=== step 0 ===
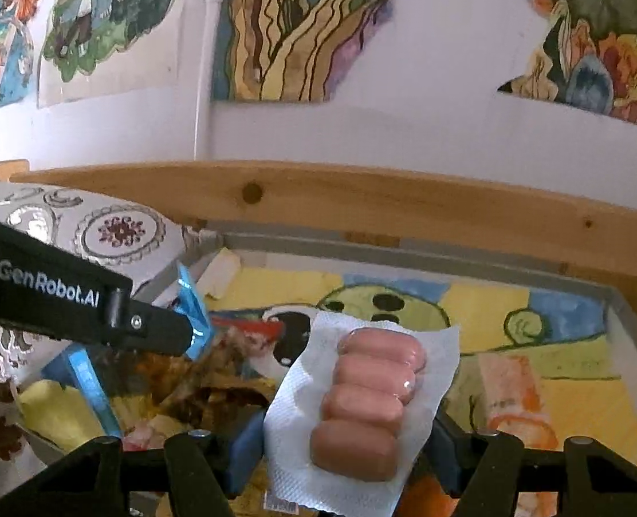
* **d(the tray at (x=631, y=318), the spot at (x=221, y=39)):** 46.5cm
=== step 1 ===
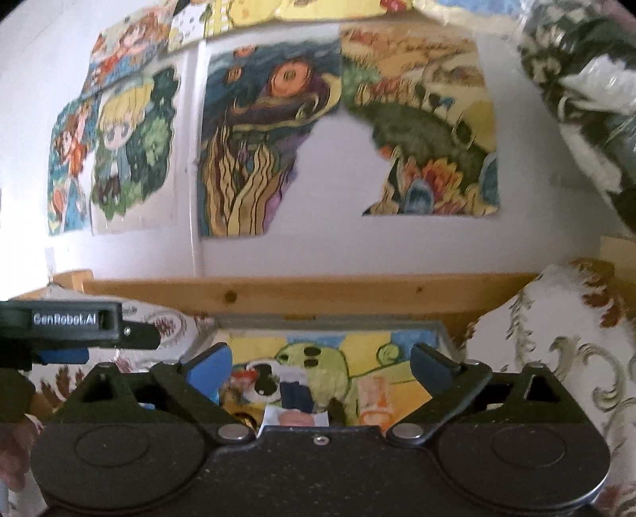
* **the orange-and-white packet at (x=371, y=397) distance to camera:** 28.8cm
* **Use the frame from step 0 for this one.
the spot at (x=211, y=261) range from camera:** 36.3cm
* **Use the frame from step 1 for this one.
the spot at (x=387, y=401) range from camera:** 28.0cm
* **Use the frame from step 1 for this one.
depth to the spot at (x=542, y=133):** 39.1cm
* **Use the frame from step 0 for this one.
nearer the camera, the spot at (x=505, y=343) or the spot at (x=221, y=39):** the spot at (x=505, y=343)
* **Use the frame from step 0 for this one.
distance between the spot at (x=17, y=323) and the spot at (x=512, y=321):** 31.1cm
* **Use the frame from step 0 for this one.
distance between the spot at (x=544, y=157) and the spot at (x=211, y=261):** 31.8cm
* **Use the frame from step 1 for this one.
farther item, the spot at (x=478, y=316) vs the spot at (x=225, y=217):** the spot at (x=225, y=217)
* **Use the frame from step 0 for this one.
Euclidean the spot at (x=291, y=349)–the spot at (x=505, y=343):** 15.1cm
